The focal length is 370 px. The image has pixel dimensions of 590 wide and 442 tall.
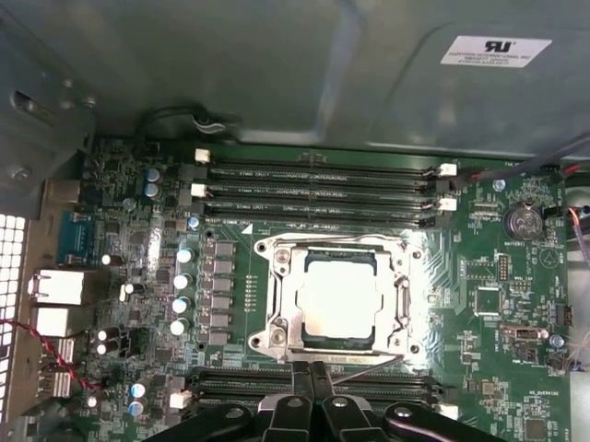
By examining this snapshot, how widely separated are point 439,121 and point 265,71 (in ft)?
0.301

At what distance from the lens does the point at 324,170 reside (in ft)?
0.737

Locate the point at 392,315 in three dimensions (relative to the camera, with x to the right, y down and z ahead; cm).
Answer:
(5.7, 5.2, 21.2)

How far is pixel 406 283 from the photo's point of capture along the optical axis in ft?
0.704

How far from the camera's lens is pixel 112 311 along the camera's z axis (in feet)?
0.703

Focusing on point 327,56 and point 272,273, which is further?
point 272,273

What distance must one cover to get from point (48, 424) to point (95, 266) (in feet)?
0.280

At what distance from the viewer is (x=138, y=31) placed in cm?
12.5

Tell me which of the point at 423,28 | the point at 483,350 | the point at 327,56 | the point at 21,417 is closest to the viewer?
the point at 423,28

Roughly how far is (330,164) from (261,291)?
8.8 centimetres

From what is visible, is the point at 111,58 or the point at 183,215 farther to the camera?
the point at 183,215

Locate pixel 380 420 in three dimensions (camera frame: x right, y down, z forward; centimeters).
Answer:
(2.4, 5.6, 10.4)

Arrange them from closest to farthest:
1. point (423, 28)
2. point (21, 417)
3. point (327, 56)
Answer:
point (423, 28) < point (327, 56) < point (21, 417)

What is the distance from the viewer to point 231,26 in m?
0.120

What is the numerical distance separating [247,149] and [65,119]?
97mm

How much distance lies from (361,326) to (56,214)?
183mm

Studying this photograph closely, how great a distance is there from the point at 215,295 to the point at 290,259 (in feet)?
0.161

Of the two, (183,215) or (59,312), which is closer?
(59,312)

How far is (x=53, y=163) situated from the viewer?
0.167m

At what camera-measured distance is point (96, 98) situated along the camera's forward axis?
17.3cm

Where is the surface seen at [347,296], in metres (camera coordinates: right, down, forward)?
(0.030, 0.041, 0.210)

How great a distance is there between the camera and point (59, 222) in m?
0.203

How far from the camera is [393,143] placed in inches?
8.56
